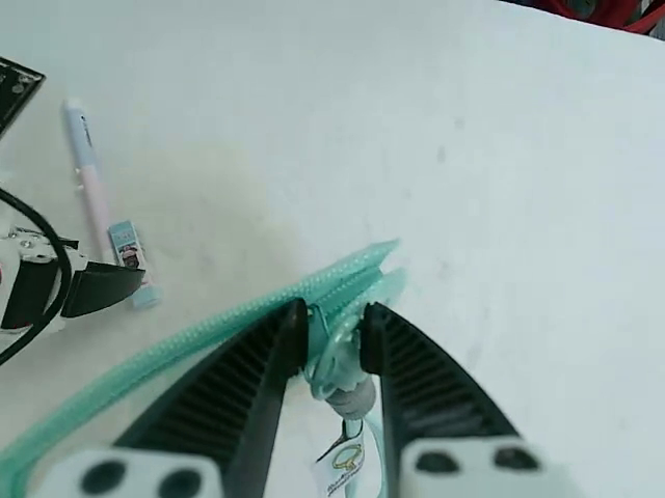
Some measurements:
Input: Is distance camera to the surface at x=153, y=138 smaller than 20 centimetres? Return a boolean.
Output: False
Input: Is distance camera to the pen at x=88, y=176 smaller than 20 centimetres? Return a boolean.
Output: False
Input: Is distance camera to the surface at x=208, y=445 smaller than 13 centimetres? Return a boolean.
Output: True
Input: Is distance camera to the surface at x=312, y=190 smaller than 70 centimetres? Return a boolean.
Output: True
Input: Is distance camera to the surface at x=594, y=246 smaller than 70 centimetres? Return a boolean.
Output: True
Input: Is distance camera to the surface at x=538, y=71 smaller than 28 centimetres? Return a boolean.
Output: False
